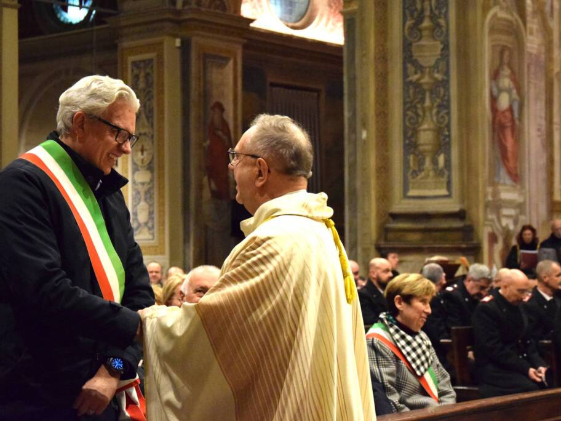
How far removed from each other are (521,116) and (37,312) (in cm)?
1111

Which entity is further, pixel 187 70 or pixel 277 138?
pixel 187 70

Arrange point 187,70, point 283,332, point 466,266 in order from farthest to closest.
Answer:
point 187,70 > point 466,266 > point 283,332

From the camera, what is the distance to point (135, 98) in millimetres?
3205

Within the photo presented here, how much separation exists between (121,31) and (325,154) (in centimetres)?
647

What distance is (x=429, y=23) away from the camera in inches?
496

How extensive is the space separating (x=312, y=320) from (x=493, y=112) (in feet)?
33.7

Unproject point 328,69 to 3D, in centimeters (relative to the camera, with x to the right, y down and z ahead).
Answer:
(97, -284, 2099)

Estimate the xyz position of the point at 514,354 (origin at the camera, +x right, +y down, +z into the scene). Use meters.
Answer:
(1.88, 1.15, 8.40)

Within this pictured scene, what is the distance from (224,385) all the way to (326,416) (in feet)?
0.99

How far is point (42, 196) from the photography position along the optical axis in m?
2.99

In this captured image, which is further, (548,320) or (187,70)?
(187,70)

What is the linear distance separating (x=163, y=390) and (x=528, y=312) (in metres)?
6.98

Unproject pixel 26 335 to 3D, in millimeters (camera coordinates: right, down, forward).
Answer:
(-709, 350, 2909)

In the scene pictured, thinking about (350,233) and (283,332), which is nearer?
(283,332)

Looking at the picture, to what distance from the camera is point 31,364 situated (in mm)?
2900

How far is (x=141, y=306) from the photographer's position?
321cm

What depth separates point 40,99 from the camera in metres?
18.7

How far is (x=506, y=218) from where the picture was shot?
12902 mm

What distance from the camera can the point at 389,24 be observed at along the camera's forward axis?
42.2 ft

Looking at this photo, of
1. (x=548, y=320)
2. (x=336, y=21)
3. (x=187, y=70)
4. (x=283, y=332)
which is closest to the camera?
(x=283, y=332)

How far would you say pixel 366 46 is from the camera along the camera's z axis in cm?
1301

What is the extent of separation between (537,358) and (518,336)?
41 centimetres
